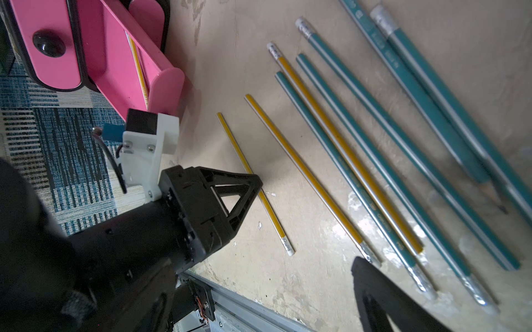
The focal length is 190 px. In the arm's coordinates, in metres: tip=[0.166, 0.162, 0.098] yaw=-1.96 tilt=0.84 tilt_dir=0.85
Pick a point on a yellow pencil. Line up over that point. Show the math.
Yellow pencil: pixel (298, 161)
Spot straight below the gripper: (339, 215)
Error right in the image ~ -0.042 m
Error up in the image ~ 0.036 m
Image right, in the arm's axes = (cos(yaw), sin(yaw)) = (cos(-1.96), sin(-1.96)) = (-0.379, -0.925)
Image up, in the arm's axes = (-sin(yaw), cos(yaw)) = (0.925, -0.379)
Move = error right * image right + error up * image up = -0.042 * (-0.379, -0.925) + 0.036 * (0.925, -0.379) = (0.049, 0.025) m
New position = tip + move = (0.166, 0.162) + (0.049, 0.025) = (0.215, 0.187) m
Length of the move = sqrt(0.049**2 + 0.025**2) = 0.055 m
Lined up before the move (within 0.02 m)? 0.055 >= 0.02, so no
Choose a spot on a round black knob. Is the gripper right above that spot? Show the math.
Round black knob: pixel (48, 43)
Spot straight below the gripper: (339, 215)
Error right in the image ~ -0.348 m
Error up in the image ~ 0.165 m
Image right, in the arm's axes = (cos(yaw), sin(yaw)) = (cos(-1.96), sin(-1.96)) = (-0.379, -0.925)
Image up, in the arm's axes = (-sin(yaw), cos(yaw)) = (0.925, -0.379)
Move = error right * image right + error up * image up = -0.348 * (-0.379, -0.925) + 0.165 * (0.925, -0.379) = (0.285, 0.259) m
New position = tip + move = (0.166, 0.162) + (0.285, 0.259) = (0.451, 0.421) m
Length of the move = sqrt(0.285**2 + 0.259**2) = 0.385 m
Lined up (within 0.02 m)? 0.385 >= 0.02, so no
